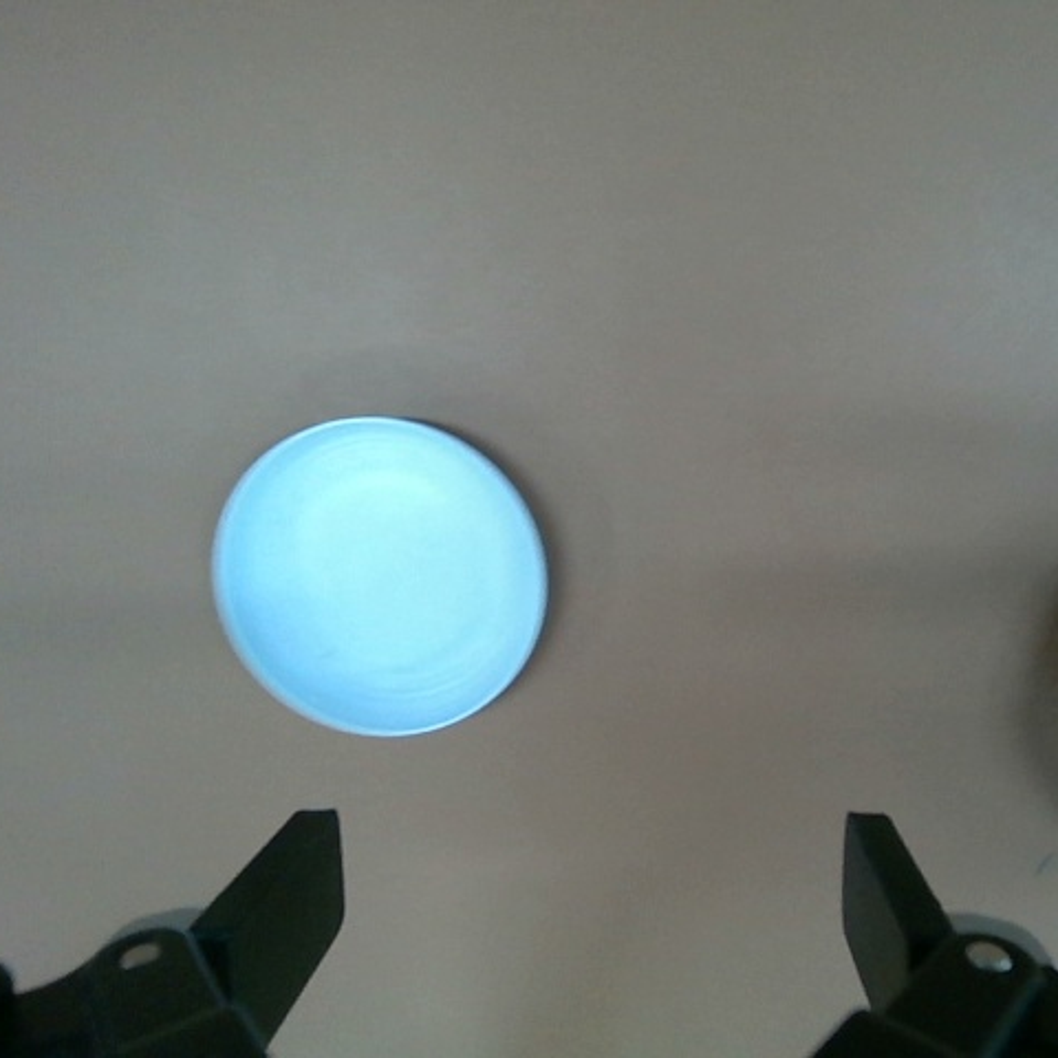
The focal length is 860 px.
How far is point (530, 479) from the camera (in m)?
0.528
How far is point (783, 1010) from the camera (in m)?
0.600
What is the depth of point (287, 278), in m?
0.506
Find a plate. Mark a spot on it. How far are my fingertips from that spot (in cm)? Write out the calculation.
Where the fingertips would meet: pixel (592, 861), depth ≈ 16.4 cm
Plate: pixel (378, 549), depth ≈ 53.3 cm
Forward = object depth - fingertip depth = 53.3 - 16.4 = 36.9 cm
Right of the fingertips ≈ -15.7 cm
Down from the fingertips ≈ -5.5 cm
Total distance = √(forward² + right² + down²) = √(36.9² + (-15.7)² + (-5.5)²) = 40.5 cm
